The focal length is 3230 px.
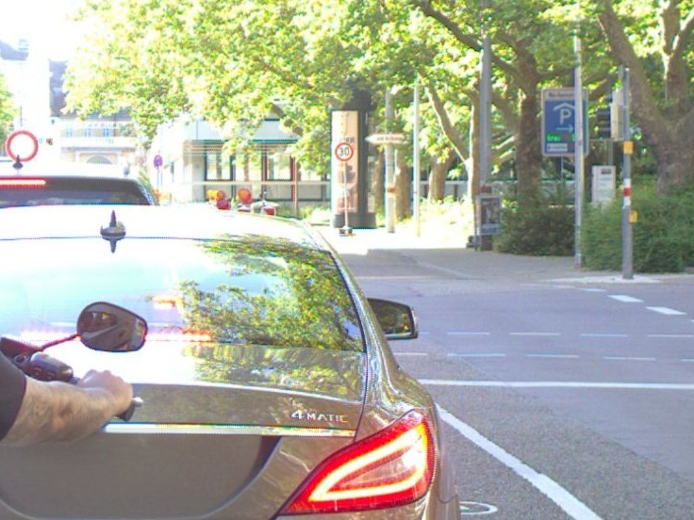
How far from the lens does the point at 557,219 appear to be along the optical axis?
71.9m

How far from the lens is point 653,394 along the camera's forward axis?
24.1m

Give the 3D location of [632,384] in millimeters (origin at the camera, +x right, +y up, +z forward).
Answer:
(2187, -952, 25009)

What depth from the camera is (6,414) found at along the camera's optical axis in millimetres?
5227

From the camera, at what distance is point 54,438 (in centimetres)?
540

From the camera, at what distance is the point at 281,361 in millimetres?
8034

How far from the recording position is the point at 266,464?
8.01 metres

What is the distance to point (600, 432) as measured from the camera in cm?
2017

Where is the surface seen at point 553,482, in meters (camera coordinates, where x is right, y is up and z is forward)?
(1.05, -1.13, 16.57)

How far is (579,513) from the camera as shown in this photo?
49.6 ft

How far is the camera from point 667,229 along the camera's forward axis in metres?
56.0

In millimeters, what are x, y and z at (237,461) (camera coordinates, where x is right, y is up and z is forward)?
(-273, -497, 8015)
